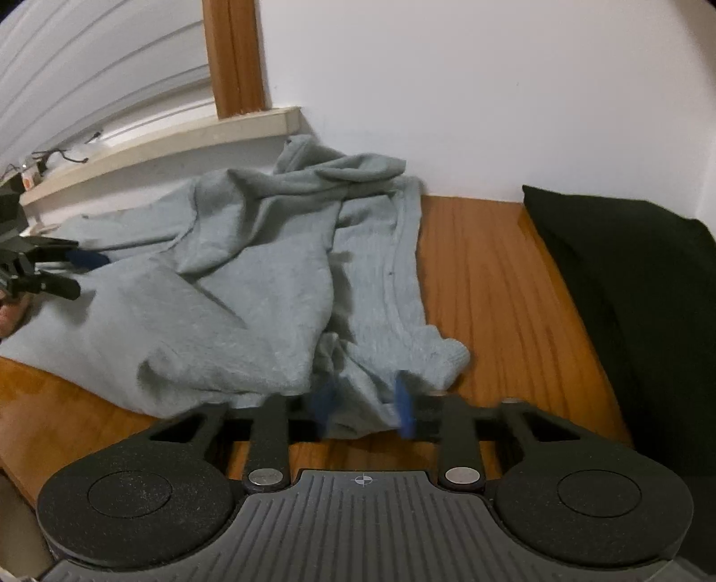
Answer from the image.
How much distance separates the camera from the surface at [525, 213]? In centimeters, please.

about 33.8 cm

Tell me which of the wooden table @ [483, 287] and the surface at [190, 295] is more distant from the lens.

the wooden table @ [483, 287]

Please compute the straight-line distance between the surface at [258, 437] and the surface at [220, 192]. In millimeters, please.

about 254 mm

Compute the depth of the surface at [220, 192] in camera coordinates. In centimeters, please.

about 26.5 cm

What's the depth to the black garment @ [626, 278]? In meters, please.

about 0.206 m

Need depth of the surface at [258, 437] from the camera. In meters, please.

about 0.070 m

